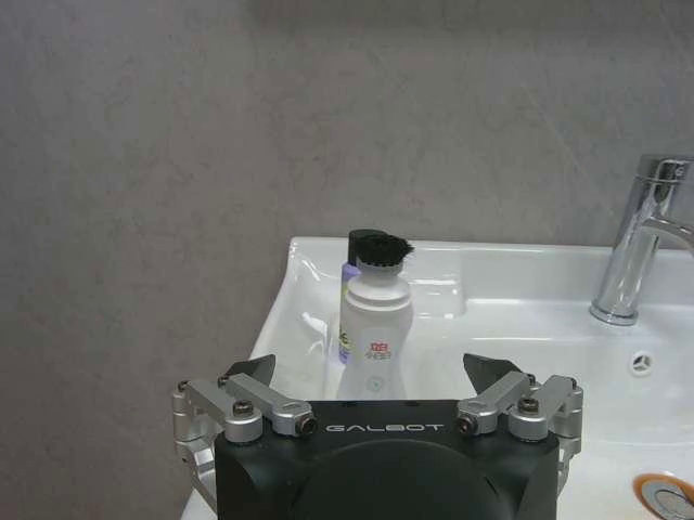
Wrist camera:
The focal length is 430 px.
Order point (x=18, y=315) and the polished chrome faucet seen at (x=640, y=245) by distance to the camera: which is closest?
The polished chrome faucet seen at (x=640, y=245)
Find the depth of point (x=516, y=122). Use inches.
20.1 inches
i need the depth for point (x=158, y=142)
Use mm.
520 millimeters
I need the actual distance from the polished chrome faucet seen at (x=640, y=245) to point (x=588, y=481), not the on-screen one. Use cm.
25.8 centimeters
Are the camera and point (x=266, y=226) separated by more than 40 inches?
No
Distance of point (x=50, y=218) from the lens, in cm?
55.2 centimeters
